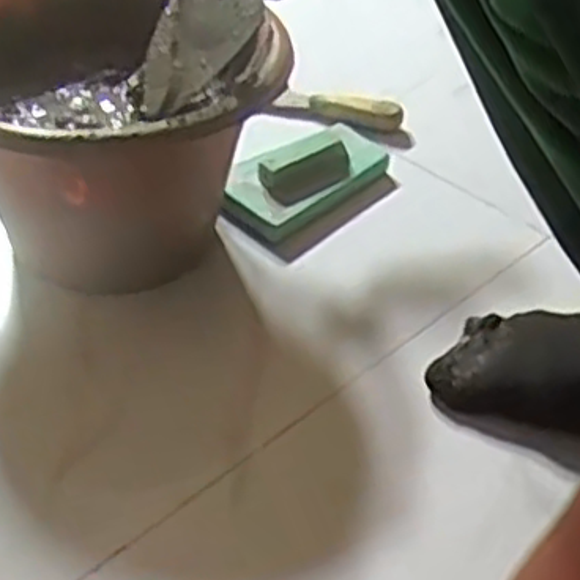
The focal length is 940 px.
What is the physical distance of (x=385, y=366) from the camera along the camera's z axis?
641mm

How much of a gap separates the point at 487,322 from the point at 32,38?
39.2cm

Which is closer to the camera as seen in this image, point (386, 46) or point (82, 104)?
point (82, 104)

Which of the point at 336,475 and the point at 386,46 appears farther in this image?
the point at 386,46

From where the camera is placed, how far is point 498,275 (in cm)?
72.9

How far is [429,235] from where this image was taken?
0.755 metres

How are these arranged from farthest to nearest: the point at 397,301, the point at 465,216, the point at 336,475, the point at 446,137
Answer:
the point at 446,137
the point at 465,216
the point at 397,301
the point at 336,475

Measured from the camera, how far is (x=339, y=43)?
106.3 centimetres

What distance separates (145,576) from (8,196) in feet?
0.849

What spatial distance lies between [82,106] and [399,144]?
0.299 meters

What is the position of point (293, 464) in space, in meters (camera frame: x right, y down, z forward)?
(0.002, 0.106, 0.569)

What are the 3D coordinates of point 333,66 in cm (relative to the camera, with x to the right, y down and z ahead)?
(4.6, -24.0, 104.1)

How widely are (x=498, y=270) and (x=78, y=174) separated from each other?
327 millimetres

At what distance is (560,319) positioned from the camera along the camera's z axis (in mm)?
644

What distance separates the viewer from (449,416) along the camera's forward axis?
23.95 inches

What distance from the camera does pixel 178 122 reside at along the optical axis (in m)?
0.558

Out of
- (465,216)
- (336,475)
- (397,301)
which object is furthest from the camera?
(465,216)

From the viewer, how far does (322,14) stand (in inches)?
42.57

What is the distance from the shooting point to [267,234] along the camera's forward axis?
72.9 cm

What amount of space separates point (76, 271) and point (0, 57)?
6.64 inches

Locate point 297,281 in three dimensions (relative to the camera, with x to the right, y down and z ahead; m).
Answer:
(0.005, -0.006, 0.709)

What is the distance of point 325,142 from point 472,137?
15.5 cm

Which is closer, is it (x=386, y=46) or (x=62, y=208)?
(x=62, y=208)
